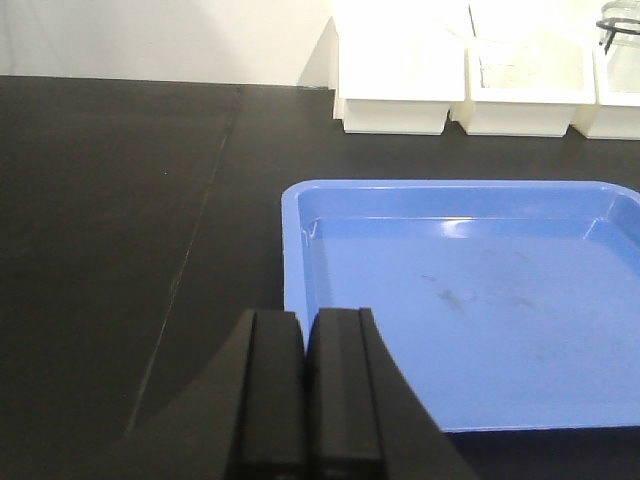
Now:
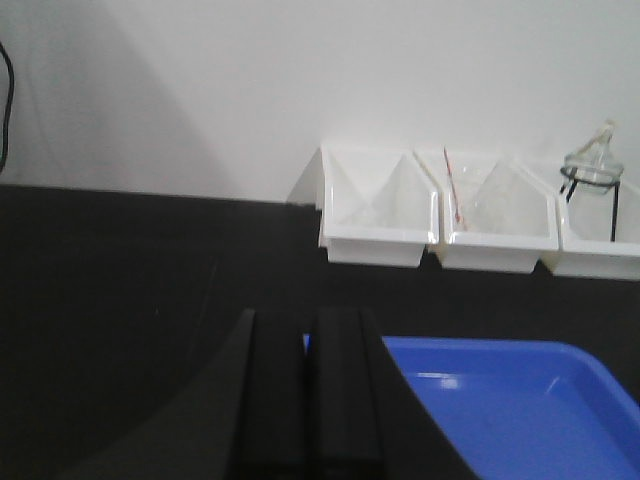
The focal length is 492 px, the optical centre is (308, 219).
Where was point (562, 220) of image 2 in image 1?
[599, 71]
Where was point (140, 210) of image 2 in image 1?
[143, 95]
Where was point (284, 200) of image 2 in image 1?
[295, 83]
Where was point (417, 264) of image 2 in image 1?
[440, 130]
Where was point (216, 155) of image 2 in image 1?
[219, 33]
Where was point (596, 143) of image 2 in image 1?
out of view
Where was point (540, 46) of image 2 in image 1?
out of view
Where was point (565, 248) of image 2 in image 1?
[602, 102]
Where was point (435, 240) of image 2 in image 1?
[460, 98]
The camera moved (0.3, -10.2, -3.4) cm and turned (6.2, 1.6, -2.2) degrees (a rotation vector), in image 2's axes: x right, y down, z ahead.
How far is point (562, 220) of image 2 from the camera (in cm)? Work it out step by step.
Match in image 1: (599, 71)
Lens distortion: small
Corrected for the turn = (599, 71) rotated by (-6.2, -1.6, 2.2) degrees = (578, 140)
Disparity in y = 140 − 220 = -80 px
Pixels from centre = 140 − 219 = -79 px
Depth = (focal length × move down − pixels from centre × move ahead) ÷ disparity = (492 × (-10.2) − (-79) × (-3.4)) ÷ (-80) = (-5018.4 − 268.6) ÷ (-80) = -5287 ÷ (-80) = 66.1 cm
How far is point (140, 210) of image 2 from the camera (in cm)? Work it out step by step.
Match in image 1: (143, 95)
Lens distortion: small
Corrected for the turn = (143, 95) rotated by (-6.2, -1.6, 2.2) degrees = (135, 143)
Disparity in y = 143 − 210 = -67 px
Pixels from centre = 143 − 219 = -76 px
Depth = (focal length × move down − pixels from centre × move ahead) ÷ disparity = (492 × (-10.2) − (-76) × (-3.4)) ÷ (-67) = (-5018.4 − 258.4) ÷ (-67) = -5276.8 ÷ (-67) = 78.8 cm
